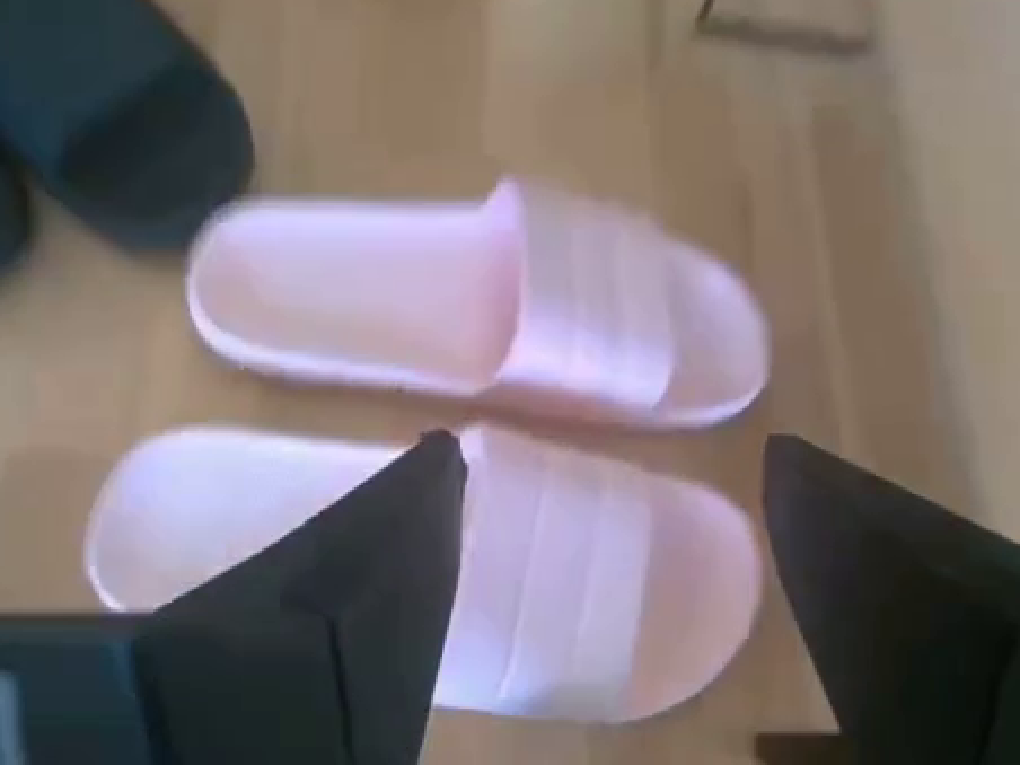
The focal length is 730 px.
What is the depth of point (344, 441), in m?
0.304
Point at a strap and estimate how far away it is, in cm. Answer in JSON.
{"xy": [590, 350], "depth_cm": 27.9}
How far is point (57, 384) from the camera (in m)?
0.295
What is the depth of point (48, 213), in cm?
32.1
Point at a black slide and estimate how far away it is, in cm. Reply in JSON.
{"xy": [93, 86], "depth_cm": 30.3}
